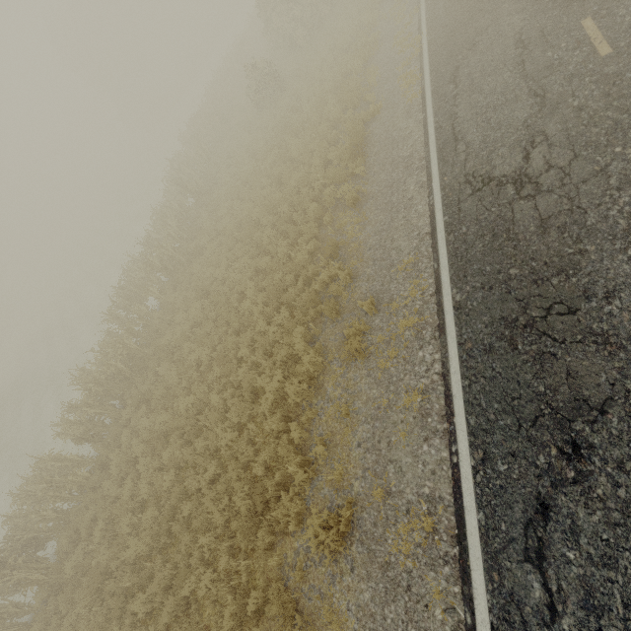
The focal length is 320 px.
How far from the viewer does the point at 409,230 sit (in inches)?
317

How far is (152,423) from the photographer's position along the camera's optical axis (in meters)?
11.0

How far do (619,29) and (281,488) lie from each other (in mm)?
12200

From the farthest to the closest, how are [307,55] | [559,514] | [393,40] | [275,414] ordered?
[307,55], [393,40], [275,414], [559,514]

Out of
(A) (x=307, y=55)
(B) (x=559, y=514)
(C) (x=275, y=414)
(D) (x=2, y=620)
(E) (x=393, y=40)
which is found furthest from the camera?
(A) (x=307, y=55)

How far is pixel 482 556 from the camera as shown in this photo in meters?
4.36

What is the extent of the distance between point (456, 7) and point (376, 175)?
721 cm

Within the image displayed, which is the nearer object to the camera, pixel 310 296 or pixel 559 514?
pixel 559 514

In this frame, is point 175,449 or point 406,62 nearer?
point 175,449

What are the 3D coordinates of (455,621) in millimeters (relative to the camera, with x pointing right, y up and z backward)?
(1926, -4196, -4324)

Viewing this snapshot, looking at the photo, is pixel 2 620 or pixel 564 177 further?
pixel 2 620

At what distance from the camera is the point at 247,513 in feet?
22.9

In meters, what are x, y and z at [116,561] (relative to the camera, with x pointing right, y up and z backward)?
(-5.55, -6.87, -8.81)

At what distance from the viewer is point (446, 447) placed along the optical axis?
5.34m

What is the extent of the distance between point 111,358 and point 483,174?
1502cm

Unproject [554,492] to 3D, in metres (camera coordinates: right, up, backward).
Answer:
(3.16, -2.34, -4.18)

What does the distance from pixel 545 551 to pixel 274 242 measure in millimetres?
10421

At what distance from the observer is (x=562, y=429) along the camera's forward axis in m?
4.40
